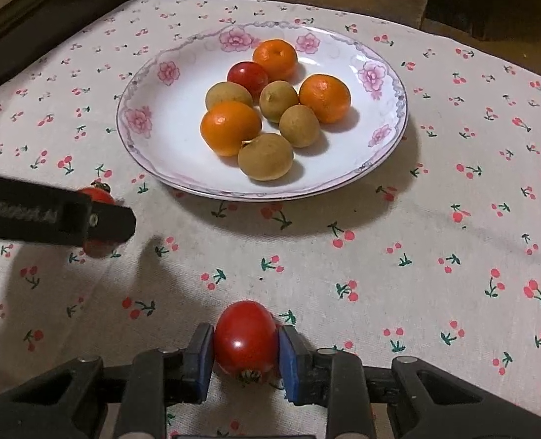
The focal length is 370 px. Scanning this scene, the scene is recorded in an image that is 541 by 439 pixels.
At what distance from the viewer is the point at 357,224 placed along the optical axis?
0.202m

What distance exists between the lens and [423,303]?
0.175 m

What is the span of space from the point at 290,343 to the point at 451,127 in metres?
0.214

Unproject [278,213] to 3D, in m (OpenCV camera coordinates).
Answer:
(0.005, -0.003, 0.206)

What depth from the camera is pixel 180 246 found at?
0.655ft

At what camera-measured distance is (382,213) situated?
8.08 inches

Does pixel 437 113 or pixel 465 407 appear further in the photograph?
pixel 437 113

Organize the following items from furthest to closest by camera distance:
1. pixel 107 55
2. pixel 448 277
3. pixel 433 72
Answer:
pixel 107 55 → pixel 433 72 → pixel 448 277

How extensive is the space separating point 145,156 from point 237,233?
68 mm

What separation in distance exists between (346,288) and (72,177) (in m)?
0.197

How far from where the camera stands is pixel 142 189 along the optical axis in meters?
0.222

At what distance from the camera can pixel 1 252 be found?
0.200 m

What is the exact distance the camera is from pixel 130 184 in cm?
22.5

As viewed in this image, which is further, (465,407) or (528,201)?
(528,201)

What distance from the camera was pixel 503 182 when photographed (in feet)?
0.705

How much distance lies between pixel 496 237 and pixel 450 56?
19.8cm

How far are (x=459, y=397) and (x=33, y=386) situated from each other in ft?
0.321

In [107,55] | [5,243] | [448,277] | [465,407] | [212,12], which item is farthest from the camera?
[212,12]

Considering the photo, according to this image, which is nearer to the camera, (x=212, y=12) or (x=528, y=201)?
(x=528, y=201)

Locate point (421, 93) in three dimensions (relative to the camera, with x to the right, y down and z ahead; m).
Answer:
(0.122, -0.102, 0.267)

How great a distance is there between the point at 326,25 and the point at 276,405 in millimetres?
331

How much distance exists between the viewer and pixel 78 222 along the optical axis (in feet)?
0.390

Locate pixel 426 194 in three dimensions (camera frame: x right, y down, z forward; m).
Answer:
(0.096, -0.017, 0.212)
